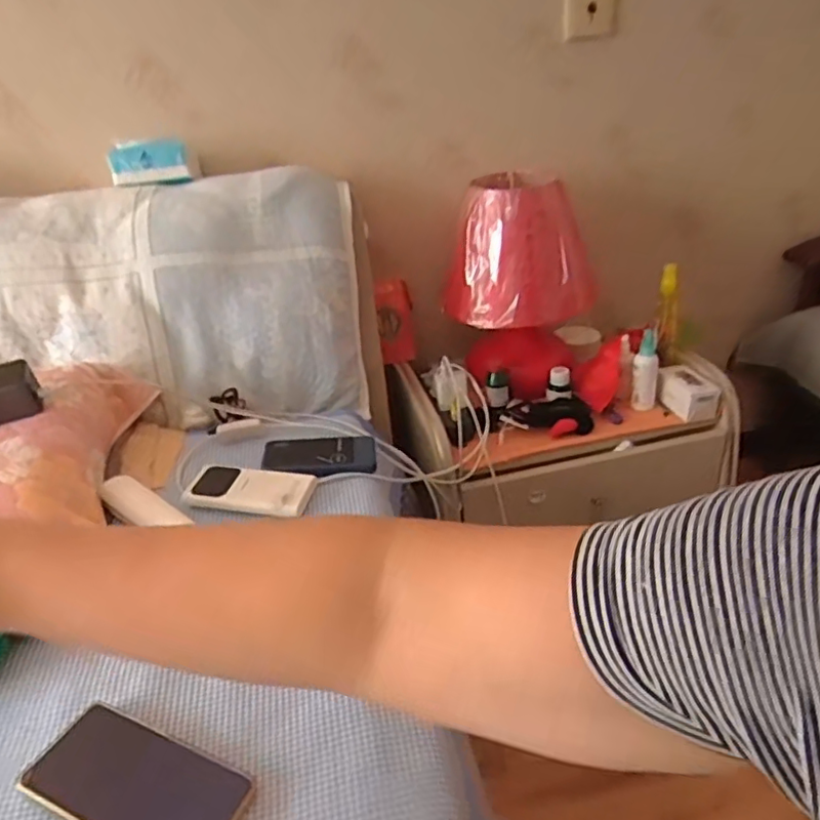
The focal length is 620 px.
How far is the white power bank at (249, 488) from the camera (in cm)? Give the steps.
Opposite edges: (188, 485), (310, 498)
Physical size ≈ 14.7 cm
Size in the image = √((310 - 188)² + (498 - 485)²) = 123 px
Depth = focal length · physical size / size in the image = 620 · 14.7 / 123 = 74.1 cm
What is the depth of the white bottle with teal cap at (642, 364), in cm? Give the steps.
Opposite edges: (648, 328), (643, 411)
Physical size ≈ 13.8 cm
Size in the image = √((648 - 643)² + (411 - 328)²) = 83 px
Depth = focal length · physical size / size in the image = 620 · 13.8 / 83 = 103.1 cm
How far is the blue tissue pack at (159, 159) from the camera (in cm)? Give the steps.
Opposite edges: (107, 164), (197, 160)
Physical size ≈ 13.9 cm
Size in the image = √((197 - 107)² + (164 - 160)²) = 90 px
Depth = focal length · physical size / size in the image = 620 · 13.9 / 90 = 95.8 cm
